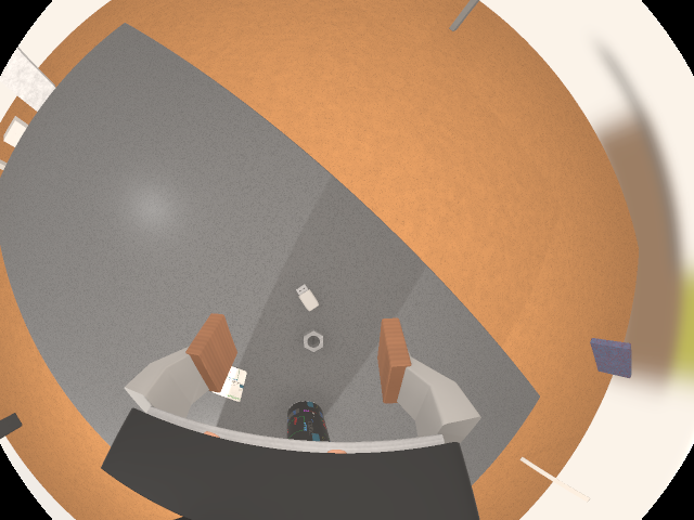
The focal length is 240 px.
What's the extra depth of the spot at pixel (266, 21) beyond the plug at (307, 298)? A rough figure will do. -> About 74 centimeters.
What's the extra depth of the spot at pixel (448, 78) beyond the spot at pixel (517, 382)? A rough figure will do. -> About 91 centimeters.
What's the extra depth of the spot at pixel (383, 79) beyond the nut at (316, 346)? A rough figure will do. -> About 88 centimeters.
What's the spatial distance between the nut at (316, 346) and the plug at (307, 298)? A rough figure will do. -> approx 7 centimeters
